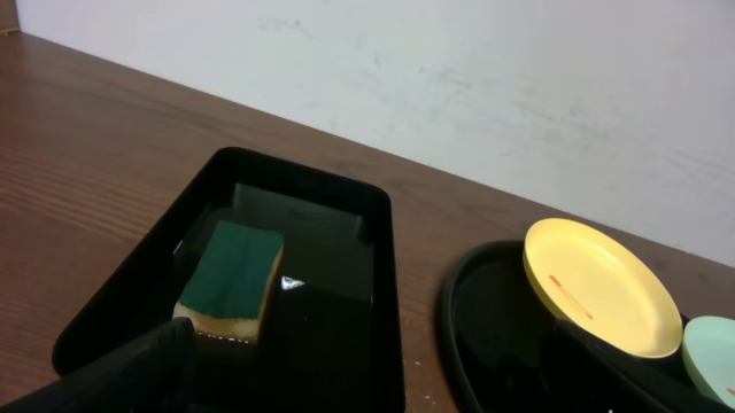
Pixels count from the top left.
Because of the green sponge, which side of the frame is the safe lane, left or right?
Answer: right
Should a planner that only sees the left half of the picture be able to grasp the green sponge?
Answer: yes
